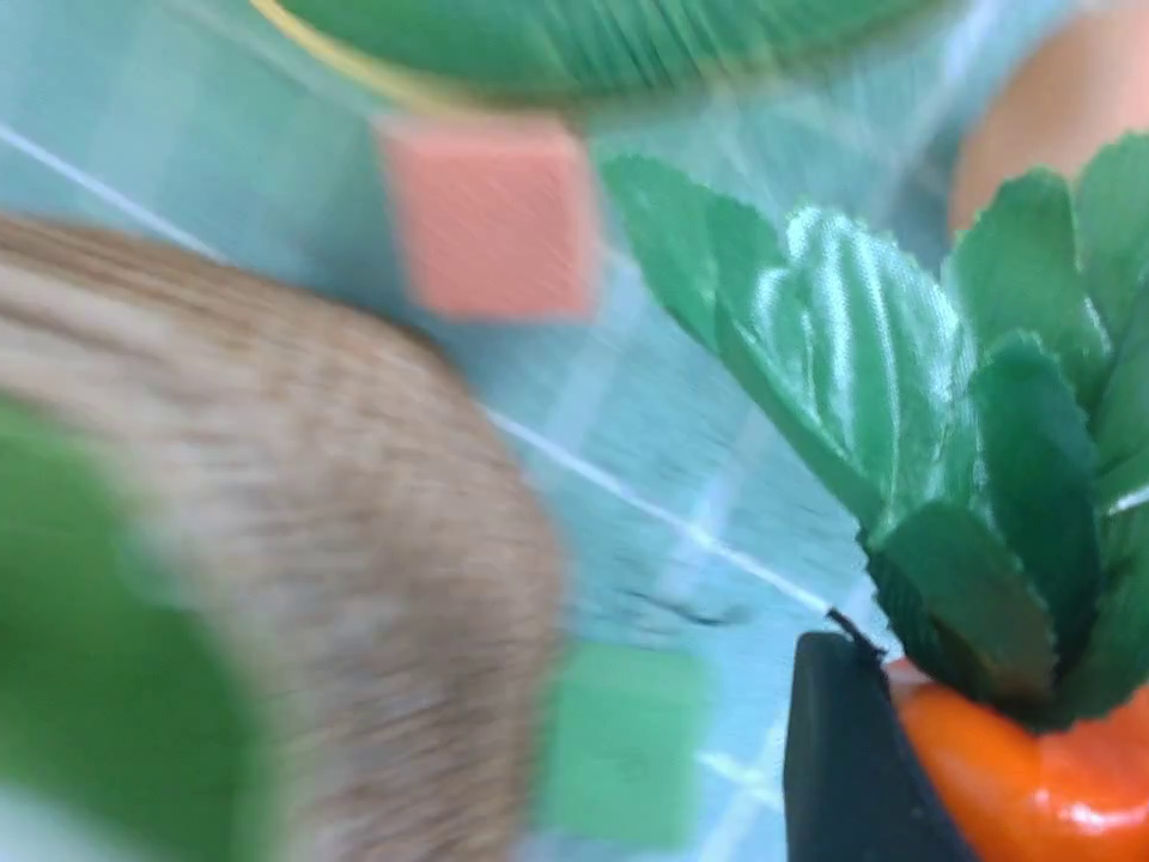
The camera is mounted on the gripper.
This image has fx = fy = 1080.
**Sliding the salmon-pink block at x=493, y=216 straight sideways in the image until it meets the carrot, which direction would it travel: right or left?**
Right

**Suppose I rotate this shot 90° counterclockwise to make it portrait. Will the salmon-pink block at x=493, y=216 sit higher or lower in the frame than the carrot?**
Lower

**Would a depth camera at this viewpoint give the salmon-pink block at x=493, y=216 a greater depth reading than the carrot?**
Yes

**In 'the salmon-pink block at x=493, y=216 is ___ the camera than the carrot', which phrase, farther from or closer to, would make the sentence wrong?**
Closer to

